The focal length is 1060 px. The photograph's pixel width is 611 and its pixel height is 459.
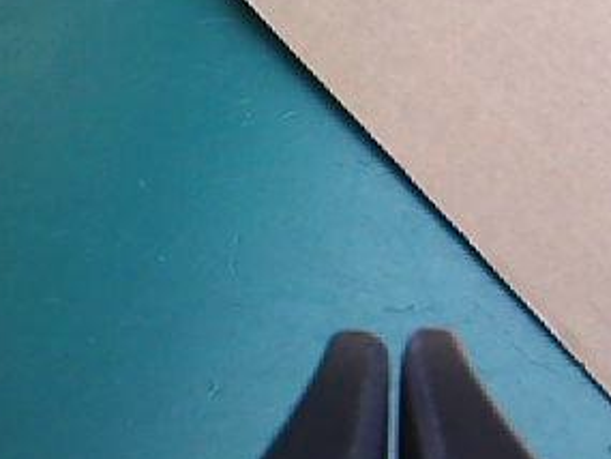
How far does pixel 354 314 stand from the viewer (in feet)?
0.855

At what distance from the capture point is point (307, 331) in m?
0.260

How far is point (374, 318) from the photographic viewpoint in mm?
260

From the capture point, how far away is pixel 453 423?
9.7 centimetres

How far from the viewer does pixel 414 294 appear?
0.262 meters

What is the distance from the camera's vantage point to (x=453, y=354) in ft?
0.367

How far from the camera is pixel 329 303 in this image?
0.860ft

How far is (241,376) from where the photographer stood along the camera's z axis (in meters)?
0.256
